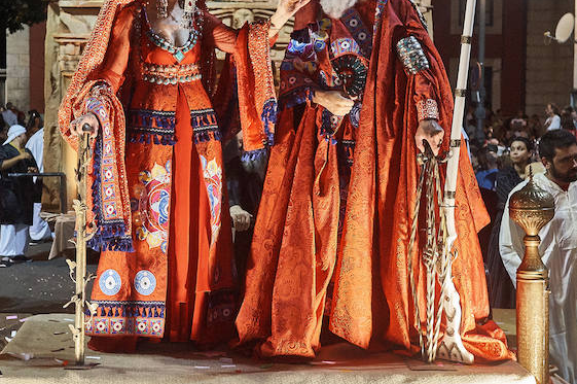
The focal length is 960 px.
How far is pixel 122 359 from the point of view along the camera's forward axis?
416 cm

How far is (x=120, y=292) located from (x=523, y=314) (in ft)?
5.87

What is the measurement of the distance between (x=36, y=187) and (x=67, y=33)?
1914 millimetres

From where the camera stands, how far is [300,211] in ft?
14.3

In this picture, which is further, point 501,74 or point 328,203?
point 501,74

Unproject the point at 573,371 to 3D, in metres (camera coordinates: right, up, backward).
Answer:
(1.56, -0.98, -5.41)

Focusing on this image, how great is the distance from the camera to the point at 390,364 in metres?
4.14

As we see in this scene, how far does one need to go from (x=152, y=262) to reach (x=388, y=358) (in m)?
1.15

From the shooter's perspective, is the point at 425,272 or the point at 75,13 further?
the point at 75,13

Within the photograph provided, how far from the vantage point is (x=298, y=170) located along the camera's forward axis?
441 cm

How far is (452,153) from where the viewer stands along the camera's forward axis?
13.5 ft

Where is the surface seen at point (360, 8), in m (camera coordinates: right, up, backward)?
(0.34, 0.86, -4.53)

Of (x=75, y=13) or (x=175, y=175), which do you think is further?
(x=75, y=13)

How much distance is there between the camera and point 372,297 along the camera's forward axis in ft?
14.8

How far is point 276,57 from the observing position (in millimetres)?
9046

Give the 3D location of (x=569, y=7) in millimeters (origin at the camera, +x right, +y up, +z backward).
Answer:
(6952, 4571, -24199)

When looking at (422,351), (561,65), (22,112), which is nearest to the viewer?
(422,351)

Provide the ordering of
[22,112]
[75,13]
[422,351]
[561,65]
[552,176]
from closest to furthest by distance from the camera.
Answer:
[422,351], [552,176], [75,13], [22,112], [561,65]

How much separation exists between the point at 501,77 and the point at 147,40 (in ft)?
70.9

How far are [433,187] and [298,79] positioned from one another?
82 centimetres

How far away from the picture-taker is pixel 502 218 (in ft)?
19.1

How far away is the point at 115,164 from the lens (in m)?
4.28

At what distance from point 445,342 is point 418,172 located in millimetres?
752
